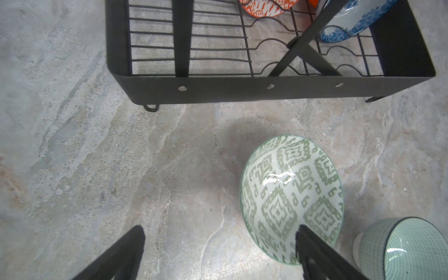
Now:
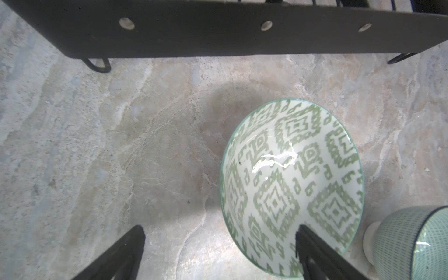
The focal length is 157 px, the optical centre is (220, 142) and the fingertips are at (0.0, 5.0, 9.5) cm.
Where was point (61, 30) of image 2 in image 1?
[141, 92]
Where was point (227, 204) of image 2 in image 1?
[244, 210]
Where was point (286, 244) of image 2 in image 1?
[287, 243]
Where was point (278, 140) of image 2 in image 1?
[279, 162]
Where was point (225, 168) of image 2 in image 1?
[243, 183]
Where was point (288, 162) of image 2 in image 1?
[287, 179]
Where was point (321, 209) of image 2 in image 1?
[314, 217]
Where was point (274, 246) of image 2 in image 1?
[278, 243]
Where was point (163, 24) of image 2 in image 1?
[204, 88]
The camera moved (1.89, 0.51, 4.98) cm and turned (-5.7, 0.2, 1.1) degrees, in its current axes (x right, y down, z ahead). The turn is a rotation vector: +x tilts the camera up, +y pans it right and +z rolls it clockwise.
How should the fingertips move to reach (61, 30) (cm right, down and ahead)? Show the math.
In image 1: (141, 92)
Lens distortion: small
With the camera's turn undone = (141, 92) rotated by (5.7, -0.2, -1.1) degrees = (136, 76)
Disparity in x = 136 - 61 = 75 px
Pixels from centre = 136 - 220 = -84 px
Depth = (focal length * move right - pixels from centre * move ahead) / disparity = (157 * 1.89 - (-84) * 4.98) / 75 = (296.73 - (-418.32)) / 75 = 715.05 / 75 = 9.5 cm
Right of the camera: about -9.7 cm
Down from the camera: about -6.4 cm
Offset = (right, down, depth) - fingertips = (-9.7, -6.4, 9.5) - (0.0, 5.0, 9.5) = (-9.7, -11.4, 0.0) cm
Would closing now pinch that exact spot? no
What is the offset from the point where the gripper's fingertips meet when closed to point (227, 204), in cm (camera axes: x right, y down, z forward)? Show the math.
In image 1: (244, 210)
Lens distortion: small
With the camera's turn undone = (244, 210) rotated by (5.7, -0.2, -1.1) degrees = (244, 192)
Disparity in x = 244 - 227 = 17 px
Pixels from centre = 244 - 220 = 24 px
Depth = (focal length * move right - pixels from centre * move ahead) / disparity = (157 * 1.89 - 24 * 4.98) / 17 = (296.73 - 119.52) / 17 = 177.21 / 17 = 10.4 cm
Right of the camera: about 0.4 cm
Down from the camera: about 3.8 cm
Offset = (right, down, depth) - fingertips = (0.4, 3.8, 10.4) - (0.0, 5.0, 9.5) = (0.4, -1.2, 0.9) cm
Would closing now pinch that exact spot? maybe
